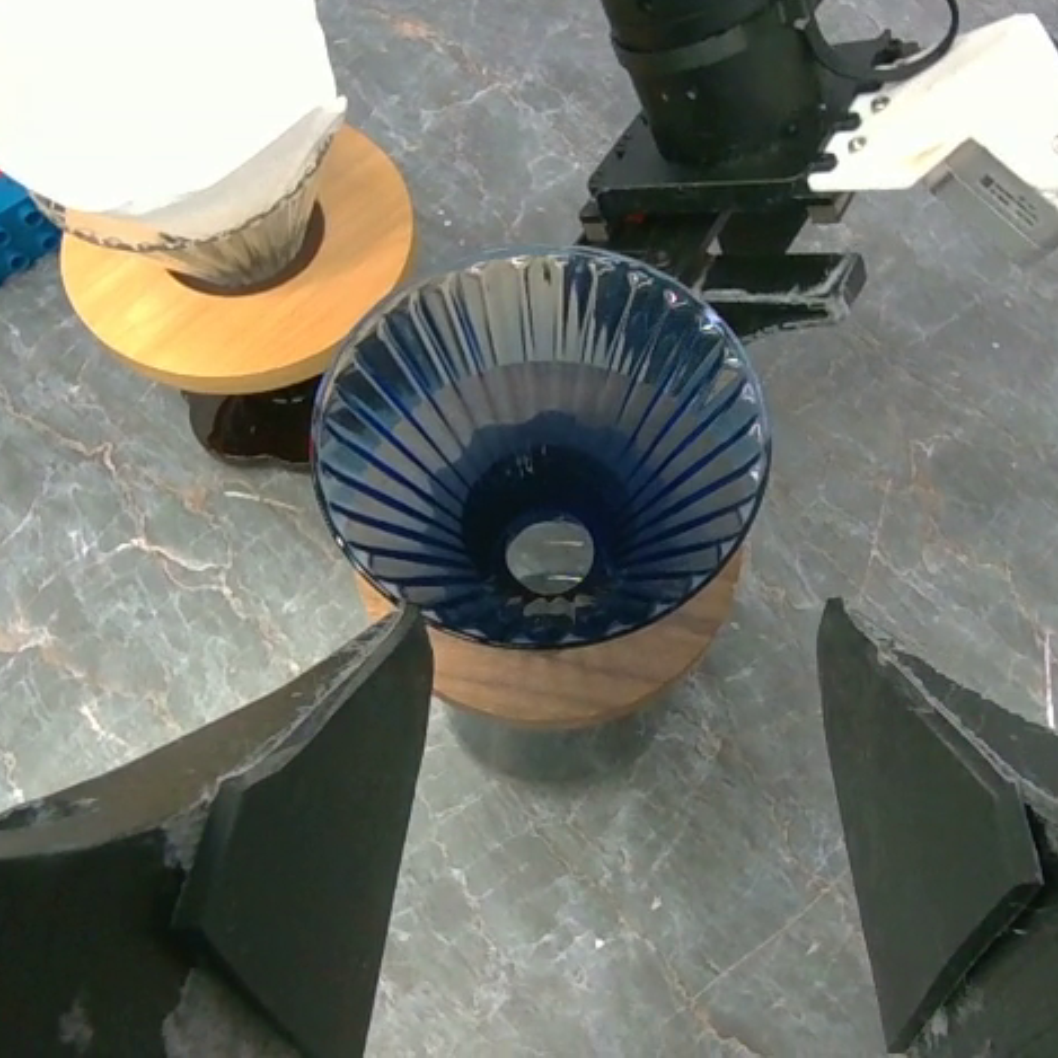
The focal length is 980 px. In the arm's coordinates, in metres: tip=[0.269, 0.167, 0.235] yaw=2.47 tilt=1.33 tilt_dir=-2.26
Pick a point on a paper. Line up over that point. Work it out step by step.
Paper: at (143, 98)
Where the gripper would land: (584, 831)
Gap right in the image ≈ -0.128 m
Gap up in the image ≈ 0.165 m
Image right, in the arm's axes = (cos(yaw), sin(yaw)) = (cos(2.47), sin(2.47)) = (-0.783, 0.622)
Image up, in the arm's axes = (-sin(yaw), cos(yaw)) = (-0.622, -0.783)
Move = gap right × image right + gap up × image up = -0.128 × (-0.783, 0.622) + 0.165 × (-0.622, -0.783) = (-0.002, -0.209) m
New position = tip + move = (0.269, 0.167) + (-0.002, -0.209) = (0.267, -0.042) m
Distance to move = √((-0.002)² + (-0.209)²) = 0.209 m
Already lined up (within 0.02 m)? 0.209 ≥ 0.02, so no
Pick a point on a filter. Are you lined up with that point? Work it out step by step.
Filter: at (542, 427)
Where the gripper would land: (584, 831)
Gap right in the image ≈ -0.018 m
Gap up in the image ≈ 0.082 m
Image right, in the arm's axes = (cos(yaw), sin(yaw)) = (cos(2.47), sin(2.47)) = (-0.783, 0.622)
Image up, in the arm's axes = (-sin(yaw), cos(yaw)) = (-0.622, -0.783)
Move = gap right × image right + gap up × image up = -0.018 × (-0.783, 0.622) + 0.082 × (-0.622, -0.783) = (-0.037, -0.075) m
New position = tip + move = (0.269, 0.167) + (-0.037, -0.075) = (0.232, 0.092) m
Distance to move = √((-0.037)² + (-0.075)²) = 0.084 m
Lined up (within 0.02 m)? 0.084 ≥ 0.02, so no
